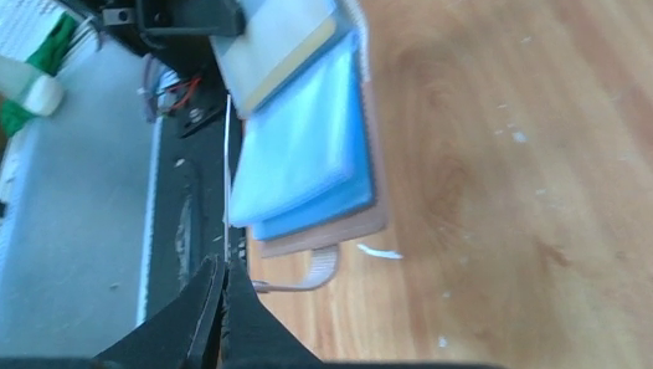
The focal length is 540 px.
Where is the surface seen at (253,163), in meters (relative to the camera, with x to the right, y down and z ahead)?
(-0.037, -0.010, 0.264)

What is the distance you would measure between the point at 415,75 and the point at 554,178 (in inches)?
5.28

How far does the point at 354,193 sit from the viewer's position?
210mm

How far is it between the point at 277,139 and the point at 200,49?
0.33 meters

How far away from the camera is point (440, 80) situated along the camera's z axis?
38.5cm

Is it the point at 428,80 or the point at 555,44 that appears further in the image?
the point at 428,80

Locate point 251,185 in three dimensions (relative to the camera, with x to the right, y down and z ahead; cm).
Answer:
(-3.7, 0.1, 25.8)

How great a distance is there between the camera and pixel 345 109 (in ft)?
0.69

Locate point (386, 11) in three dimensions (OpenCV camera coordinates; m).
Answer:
(0.047, -0.141, 0.452)

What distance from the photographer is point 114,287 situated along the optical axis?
0.51 m

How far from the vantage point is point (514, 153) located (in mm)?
326

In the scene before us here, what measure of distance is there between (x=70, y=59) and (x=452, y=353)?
2.904 ft

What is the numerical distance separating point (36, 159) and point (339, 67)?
2.467ft

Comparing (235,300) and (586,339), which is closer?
(235,300)

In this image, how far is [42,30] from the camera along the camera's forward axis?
3.095ft

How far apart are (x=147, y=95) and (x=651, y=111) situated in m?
0.52

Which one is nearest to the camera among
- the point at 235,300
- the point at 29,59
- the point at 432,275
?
the point at 235,300

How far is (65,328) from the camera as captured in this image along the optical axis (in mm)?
530

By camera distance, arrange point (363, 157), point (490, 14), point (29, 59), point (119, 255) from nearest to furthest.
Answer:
1. point (363, 157)
2. point (490, 14)
3. point (119, 255)
4. point (29, 59)

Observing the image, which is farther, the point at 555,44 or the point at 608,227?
the point at 555,44

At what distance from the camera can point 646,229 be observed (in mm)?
270

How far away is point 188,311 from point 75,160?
0.69 meters

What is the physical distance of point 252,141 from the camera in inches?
10.86
